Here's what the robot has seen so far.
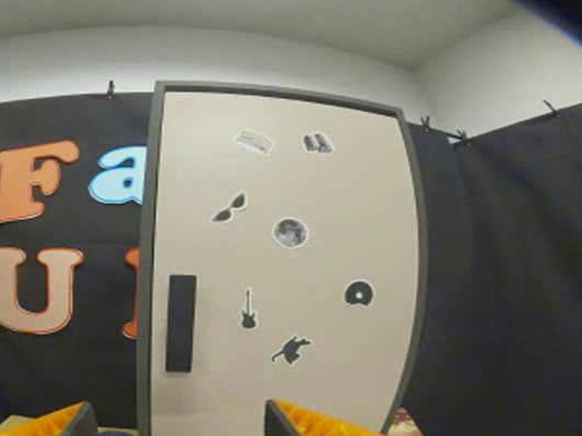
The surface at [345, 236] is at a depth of 485 mm.
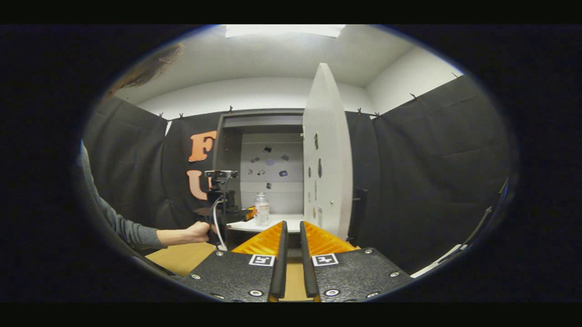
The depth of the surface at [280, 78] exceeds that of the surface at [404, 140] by 821 mm.
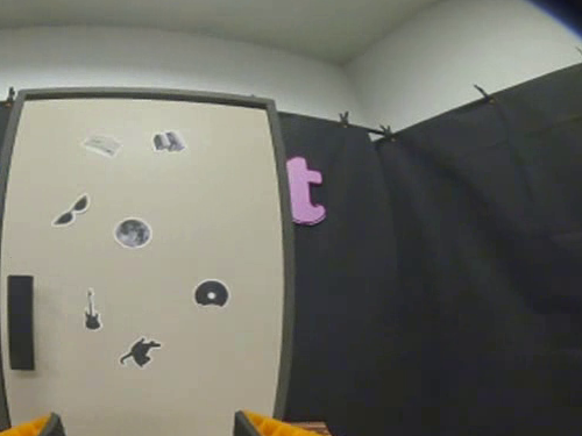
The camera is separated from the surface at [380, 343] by 1351 mm.
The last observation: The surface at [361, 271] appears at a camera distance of 1491 mm.
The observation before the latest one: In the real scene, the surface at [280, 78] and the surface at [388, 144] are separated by 1763 mm, point to point.
